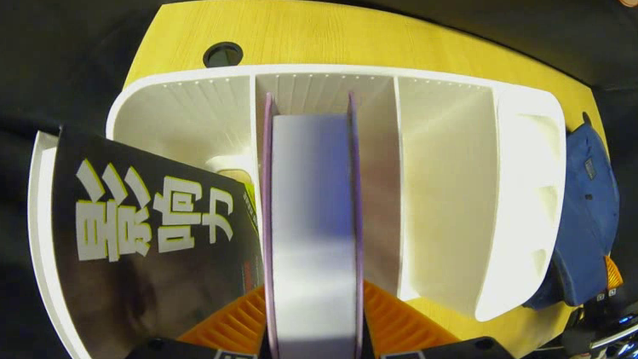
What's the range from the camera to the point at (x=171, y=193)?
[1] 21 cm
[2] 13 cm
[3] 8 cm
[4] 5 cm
[2] 13 cm
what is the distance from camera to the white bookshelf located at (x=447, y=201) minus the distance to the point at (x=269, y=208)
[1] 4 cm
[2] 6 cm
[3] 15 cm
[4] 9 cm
[3] 15 cm
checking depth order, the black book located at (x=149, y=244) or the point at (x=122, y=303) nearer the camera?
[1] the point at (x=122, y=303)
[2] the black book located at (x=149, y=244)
[1] the point at (x=122, y=303)
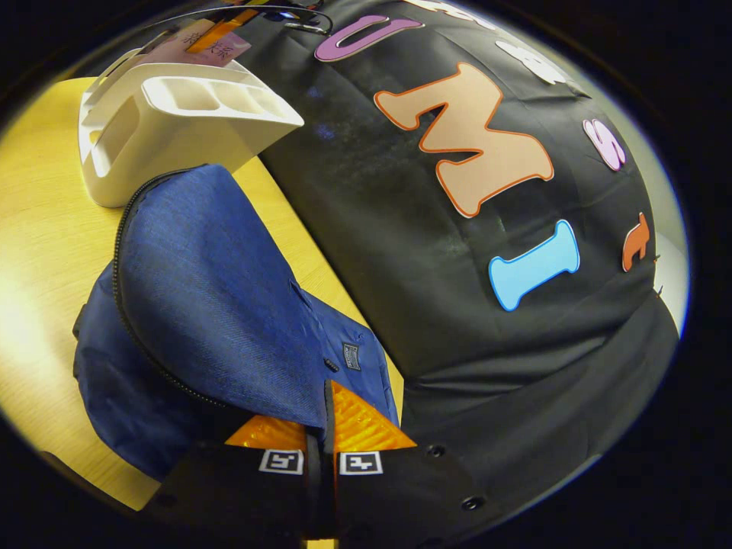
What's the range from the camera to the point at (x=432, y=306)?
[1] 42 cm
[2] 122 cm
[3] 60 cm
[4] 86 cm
[3] 60 cm
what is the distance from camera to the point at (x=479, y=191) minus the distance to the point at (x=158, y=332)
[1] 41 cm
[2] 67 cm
[1] 41 cm
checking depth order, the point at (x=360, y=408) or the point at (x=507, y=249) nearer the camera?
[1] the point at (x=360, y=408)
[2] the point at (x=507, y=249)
[1] the point at (x=360, y=408)
